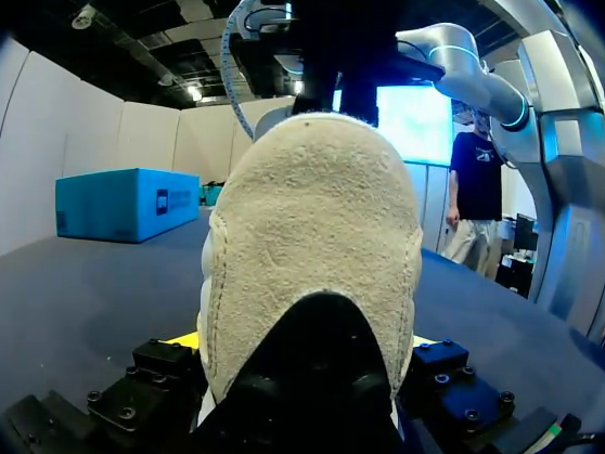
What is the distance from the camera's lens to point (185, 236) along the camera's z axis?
0.442 metres

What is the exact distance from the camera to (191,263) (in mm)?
292

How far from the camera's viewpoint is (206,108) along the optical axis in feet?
7.790

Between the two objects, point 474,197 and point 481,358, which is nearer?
point 481,358

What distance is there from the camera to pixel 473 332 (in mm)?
156

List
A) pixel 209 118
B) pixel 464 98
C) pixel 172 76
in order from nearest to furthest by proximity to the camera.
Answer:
pixel 464 98, pixel 209 118, pixel 172 76

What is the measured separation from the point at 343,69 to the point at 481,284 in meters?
0.367

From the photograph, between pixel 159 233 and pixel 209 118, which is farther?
pixel 209 118

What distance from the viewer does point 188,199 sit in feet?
1.973

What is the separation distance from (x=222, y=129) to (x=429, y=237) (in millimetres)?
2578

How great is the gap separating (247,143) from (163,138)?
1.087m

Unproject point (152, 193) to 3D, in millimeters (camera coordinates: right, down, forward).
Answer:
(-305, -73, 392)

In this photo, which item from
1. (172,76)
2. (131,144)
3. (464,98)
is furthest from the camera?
(172,76)

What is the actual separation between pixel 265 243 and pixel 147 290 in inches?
8.38

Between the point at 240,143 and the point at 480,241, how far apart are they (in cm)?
246.5

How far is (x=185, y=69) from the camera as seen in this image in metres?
3.483

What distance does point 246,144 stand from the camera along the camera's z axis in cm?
239.1

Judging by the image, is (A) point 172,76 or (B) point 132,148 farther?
(A) point 172,76

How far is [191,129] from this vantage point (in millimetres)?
2418

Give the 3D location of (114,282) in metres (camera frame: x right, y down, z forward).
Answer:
(-0.216, 0.059, 0.191)

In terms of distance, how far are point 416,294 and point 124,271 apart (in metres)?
0.372

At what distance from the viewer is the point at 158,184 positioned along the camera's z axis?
415 mm

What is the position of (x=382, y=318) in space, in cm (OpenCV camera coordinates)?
(2.1, 2.4, 5.5)
